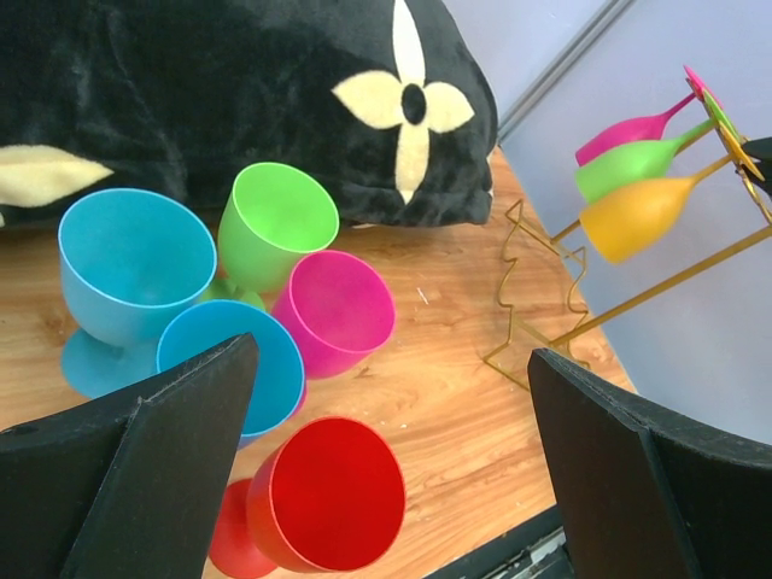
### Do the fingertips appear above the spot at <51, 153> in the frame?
no

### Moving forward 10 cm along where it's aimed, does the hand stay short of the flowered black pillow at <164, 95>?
yes

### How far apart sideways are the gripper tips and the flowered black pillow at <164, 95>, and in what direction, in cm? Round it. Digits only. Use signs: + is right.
-17

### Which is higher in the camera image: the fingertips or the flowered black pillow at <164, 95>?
the flowered black pillow at <164, 95>

